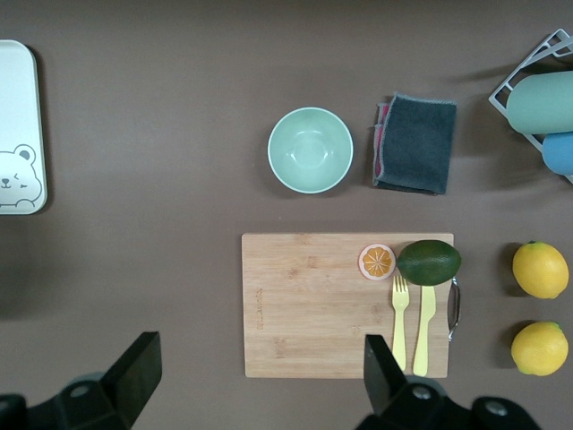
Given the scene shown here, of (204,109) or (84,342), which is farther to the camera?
(84,342)

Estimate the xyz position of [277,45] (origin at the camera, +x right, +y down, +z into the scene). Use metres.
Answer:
(-0.016, -0.261, 0.525)

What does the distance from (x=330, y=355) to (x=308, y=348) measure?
0.123 feet

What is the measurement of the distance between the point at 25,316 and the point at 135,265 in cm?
21.5

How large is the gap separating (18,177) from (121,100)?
0.690 ft

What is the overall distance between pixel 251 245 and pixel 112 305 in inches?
10.18

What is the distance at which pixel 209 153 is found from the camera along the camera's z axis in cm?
54.5

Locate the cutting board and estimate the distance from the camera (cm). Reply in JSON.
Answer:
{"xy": [314, 305], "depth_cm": 54.9}

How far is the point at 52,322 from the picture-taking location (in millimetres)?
581

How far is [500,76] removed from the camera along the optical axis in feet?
1.704

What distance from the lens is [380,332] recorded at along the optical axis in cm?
55.1

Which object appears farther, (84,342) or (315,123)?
(84,342)

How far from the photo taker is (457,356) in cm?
56.3

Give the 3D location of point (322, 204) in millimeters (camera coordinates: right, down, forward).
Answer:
(53, -19, 547)

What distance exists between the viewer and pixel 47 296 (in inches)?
22.70

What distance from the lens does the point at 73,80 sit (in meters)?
0.540

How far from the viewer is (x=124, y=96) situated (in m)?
0.540

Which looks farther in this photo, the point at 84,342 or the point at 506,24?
the point at 84,342
